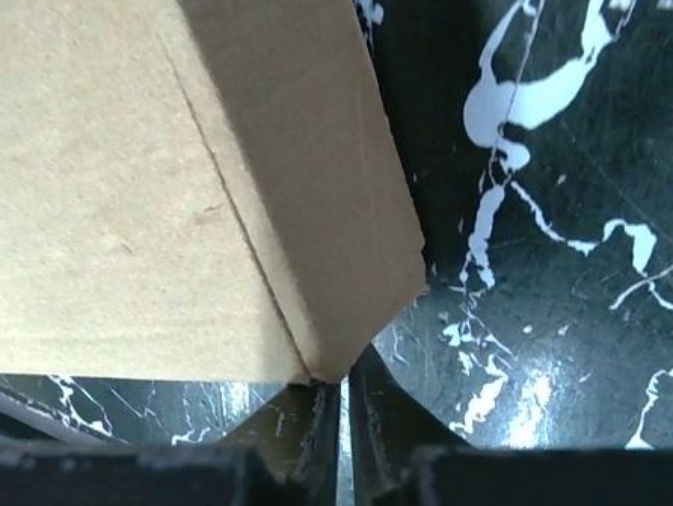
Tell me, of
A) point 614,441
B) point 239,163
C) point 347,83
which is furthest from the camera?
point 614,441

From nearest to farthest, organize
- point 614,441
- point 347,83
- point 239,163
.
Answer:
point 239,163
point 347,83
point 614,441

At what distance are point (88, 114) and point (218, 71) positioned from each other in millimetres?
27

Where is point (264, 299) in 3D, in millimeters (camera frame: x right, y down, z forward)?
(-13, 8, 105)

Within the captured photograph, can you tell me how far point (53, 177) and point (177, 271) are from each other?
30 mm

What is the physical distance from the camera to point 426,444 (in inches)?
3.15

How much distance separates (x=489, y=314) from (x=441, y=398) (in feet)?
0.11

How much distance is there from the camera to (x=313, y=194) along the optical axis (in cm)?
10.6

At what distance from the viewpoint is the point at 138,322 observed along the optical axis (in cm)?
12.3

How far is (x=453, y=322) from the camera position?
0.15 m

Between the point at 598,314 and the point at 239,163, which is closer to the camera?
the point at 239,163

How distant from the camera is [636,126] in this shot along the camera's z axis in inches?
4.28

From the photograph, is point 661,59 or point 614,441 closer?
point 661,59

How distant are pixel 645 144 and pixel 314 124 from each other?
6.2 cm

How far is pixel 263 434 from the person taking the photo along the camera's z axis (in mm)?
85

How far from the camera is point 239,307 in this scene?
10.8 cm

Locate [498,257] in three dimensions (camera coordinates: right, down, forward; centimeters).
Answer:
(3.7, 0.1, 13.5)

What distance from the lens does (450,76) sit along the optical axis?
0.392ft

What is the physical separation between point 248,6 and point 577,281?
88 millimetres

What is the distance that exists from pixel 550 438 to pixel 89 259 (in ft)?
0.40

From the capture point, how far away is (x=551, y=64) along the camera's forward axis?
0.11 meters

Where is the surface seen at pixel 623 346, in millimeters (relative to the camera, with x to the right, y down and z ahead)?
(66, 21, 132)

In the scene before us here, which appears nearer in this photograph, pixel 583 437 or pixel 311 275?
pixel 311 275
